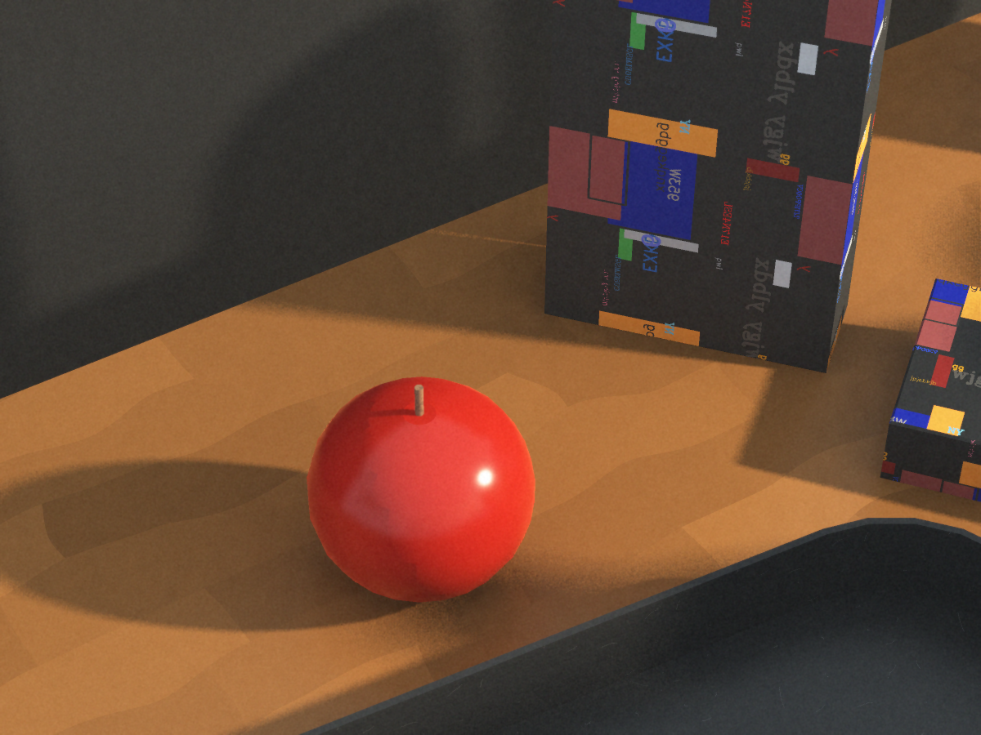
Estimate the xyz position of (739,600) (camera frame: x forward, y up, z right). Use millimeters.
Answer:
(678, -68, 72)

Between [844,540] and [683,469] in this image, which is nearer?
[844,540]

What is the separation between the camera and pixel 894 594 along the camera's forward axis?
70.0cm

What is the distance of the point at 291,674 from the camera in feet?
2.23

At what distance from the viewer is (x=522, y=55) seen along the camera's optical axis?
1042 mm

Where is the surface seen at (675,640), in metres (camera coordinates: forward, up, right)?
(0.676, -0.079, 0.054)

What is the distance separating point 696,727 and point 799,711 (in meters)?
0.03

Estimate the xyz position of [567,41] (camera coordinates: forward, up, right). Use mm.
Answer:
(718, 101, 24)

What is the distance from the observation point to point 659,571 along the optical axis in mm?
711

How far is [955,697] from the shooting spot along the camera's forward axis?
0.67 m

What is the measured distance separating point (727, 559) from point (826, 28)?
163 millimetres

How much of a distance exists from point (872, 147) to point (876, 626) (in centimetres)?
23.9

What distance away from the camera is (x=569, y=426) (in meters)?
0.76

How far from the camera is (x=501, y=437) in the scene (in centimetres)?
67.6

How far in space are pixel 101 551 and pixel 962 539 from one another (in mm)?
260

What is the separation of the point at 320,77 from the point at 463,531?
0.37 m

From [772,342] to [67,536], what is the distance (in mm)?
238

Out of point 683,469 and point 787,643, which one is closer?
point 787,643

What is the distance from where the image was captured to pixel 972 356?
74.5 cm

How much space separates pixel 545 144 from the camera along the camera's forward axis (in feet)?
3.56
